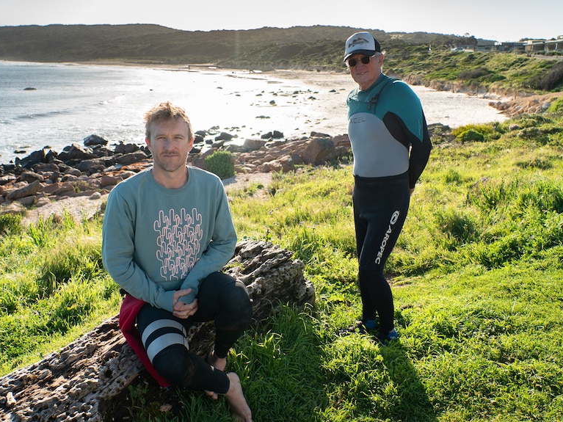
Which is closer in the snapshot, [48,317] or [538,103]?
[48,317]

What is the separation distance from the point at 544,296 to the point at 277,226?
3814 mm

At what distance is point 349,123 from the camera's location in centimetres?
355

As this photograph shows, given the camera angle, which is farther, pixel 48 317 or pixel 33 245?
pixel 33 245

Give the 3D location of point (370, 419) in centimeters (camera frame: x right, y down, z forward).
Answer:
(57, 134, 279)

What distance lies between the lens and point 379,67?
3382 millimetres

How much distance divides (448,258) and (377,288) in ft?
6.72

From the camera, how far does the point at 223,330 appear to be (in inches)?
107

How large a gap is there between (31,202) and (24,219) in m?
2.44

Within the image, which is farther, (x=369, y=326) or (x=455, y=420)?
(x=369, y=326)

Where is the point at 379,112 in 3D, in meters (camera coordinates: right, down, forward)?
(0.74, -0.75, 3.30)

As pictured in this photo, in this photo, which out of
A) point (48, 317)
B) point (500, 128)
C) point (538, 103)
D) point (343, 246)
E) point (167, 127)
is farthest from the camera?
point (538, 103)

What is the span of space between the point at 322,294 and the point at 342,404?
1462 millimetres

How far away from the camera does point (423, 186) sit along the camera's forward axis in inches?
315

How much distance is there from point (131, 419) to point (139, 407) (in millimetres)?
74

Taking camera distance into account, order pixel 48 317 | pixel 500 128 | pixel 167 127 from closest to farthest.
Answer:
pixel 167 127, pixel 48 317, pixel 500 128

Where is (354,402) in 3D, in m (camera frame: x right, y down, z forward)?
(0.49, 1.30, 2.95)

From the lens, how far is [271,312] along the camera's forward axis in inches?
144

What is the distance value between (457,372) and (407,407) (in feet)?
1.60

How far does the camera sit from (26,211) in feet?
35.7

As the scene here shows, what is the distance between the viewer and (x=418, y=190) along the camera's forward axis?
7.75 meters

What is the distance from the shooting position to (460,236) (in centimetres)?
544

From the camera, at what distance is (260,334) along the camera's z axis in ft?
11.2
